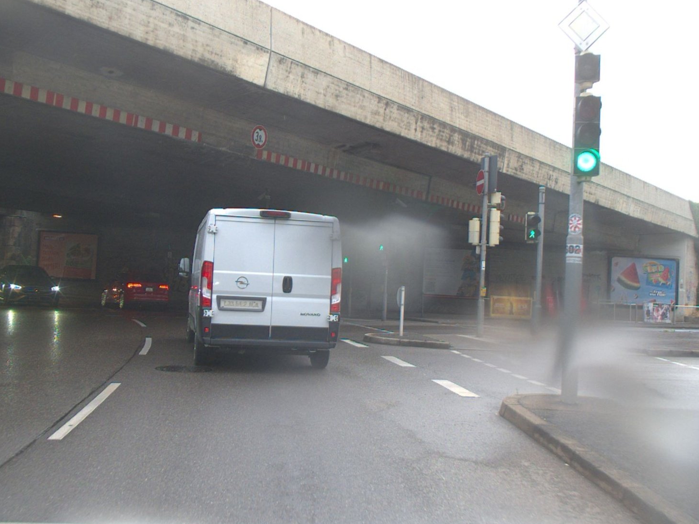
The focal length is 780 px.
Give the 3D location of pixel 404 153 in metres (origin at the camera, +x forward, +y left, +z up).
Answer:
(24.11, -1.69, 3.19)

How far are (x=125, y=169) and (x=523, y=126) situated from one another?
13612mm

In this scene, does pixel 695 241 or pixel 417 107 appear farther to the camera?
pixel 695 241

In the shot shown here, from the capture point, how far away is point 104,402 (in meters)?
8.15

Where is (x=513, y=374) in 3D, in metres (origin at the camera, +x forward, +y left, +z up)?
(11.91, -2.49, -1.63)

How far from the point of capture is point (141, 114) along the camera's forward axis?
17465mm

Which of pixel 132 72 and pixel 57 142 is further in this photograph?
pixel 57 142

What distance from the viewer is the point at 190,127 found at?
18636 mm

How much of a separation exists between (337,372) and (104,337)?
6.27 metres

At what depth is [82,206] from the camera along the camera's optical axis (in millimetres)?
37596

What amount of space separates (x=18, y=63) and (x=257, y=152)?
6.91m

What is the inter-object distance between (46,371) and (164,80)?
8672 millimetres

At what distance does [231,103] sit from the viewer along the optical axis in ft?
61.0

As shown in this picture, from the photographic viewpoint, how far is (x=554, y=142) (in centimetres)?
2914

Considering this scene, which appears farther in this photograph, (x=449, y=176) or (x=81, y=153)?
(x=449, y=176)

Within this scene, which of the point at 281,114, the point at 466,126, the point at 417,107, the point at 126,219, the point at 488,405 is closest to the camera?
the point at 488,405

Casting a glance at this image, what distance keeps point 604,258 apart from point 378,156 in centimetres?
2451

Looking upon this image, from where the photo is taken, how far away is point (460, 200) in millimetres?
29002

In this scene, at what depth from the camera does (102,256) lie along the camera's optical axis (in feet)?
150

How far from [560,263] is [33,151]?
31028 millimetres

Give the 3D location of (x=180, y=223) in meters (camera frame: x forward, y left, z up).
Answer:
(44.62, 9.82, 2.16)

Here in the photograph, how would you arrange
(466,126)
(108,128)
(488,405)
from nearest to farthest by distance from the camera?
(488,405) → (108,128) → (466,126)

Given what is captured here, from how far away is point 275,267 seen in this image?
10492 mm
